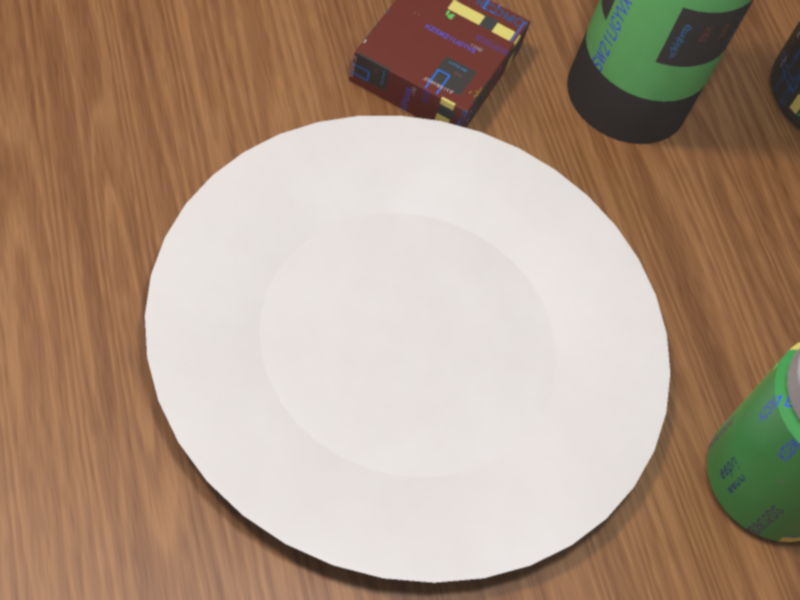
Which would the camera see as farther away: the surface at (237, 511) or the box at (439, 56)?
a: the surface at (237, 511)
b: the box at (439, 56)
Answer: b
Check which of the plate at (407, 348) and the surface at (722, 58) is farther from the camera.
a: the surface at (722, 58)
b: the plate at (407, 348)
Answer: a
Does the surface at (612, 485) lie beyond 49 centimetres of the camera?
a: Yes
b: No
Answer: a
